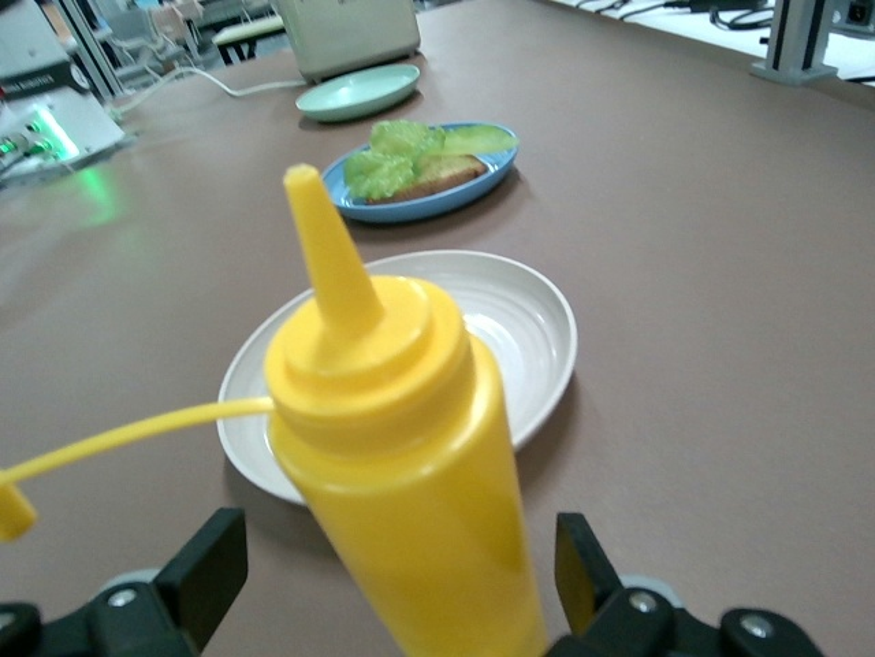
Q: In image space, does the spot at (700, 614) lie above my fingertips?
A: no
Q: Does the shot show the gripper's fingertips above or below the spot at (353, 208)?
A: below
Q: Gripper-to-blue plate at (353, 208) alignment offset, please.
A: 6.4 centimeters left; 13.1 centimeters up
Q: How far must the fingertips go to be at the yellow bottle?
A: about 9.0 centimeters
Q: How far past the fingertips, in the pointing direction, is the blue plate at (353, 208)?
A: about 32.4 centimeters
